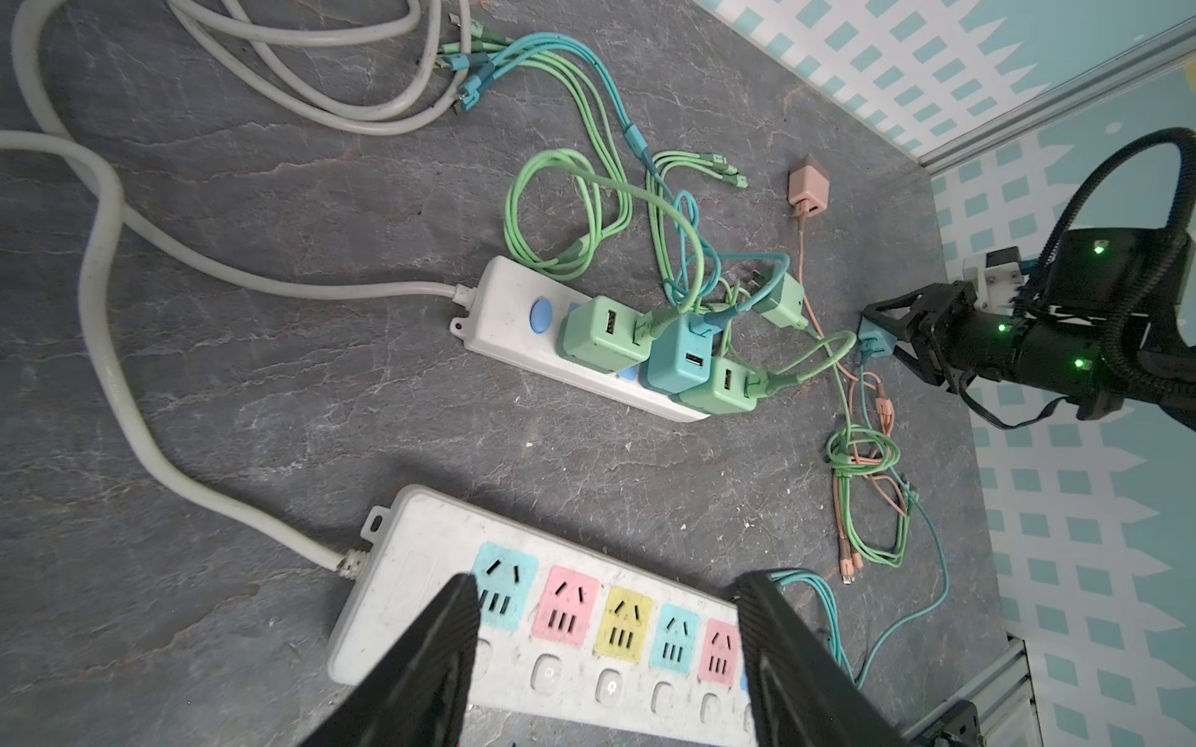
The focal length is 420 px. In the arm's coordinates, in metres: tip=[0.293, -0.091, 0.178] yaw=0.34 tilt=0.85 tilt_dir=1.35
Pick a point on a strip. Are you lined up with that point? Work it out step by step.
Strip: pixel (422, 583)
Where the gripper would land, going straight down: (456, 526)
Error right in the image ≈ -0.013 m
Error up in the image ≈ -0.023 m
Image right, in the arm's axes = (cos(yaw), sin(yaw)) = (cos(0.34), sin(0.34)) = (0.943, 0.333)
Image up, in the arm's axes = (-sin(yaw), cos(yaw)) = (-0.333, 0.943)
Move = error right × image right + error up × image up = -0.013 × (0.943, 0.333) + (-0.023) × (-0.333, 0.943) = (-0.005, -0.026) m
Goal = tip + move = (0.293, -0.091) + (-0.005, -0.026) = (0.288, -0.117) m
Length of the move = √((-0.005)² + (-0.026)²) = 0.026 m
Lined up (within 0.02 m)? 0.026 ≥ 0.02, so no
